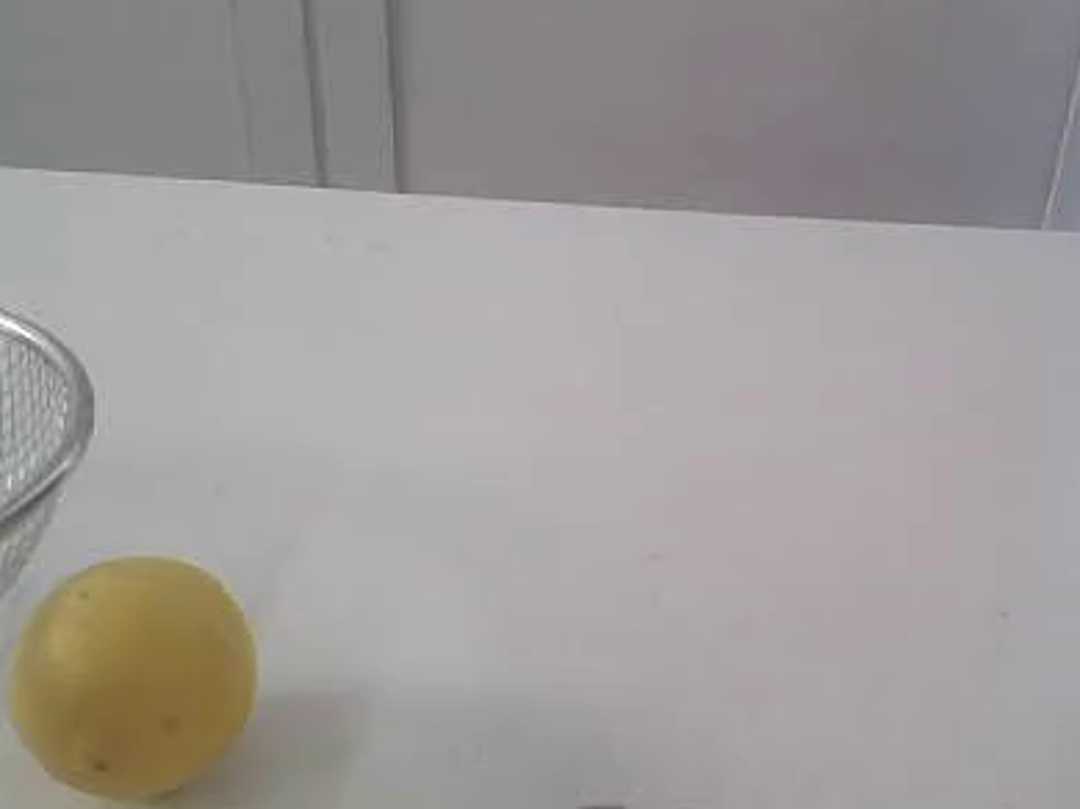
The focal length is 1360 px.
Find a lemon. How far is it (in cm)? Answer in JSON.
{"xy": [134, 674], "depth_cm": 32.0}
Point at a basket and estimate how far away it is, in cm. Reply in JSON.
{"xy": [37, 489], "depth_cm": 38.0}
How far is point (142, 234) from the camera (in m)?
0.673
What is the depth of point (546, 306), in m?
0.631
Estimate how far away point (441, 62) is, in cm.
115.1
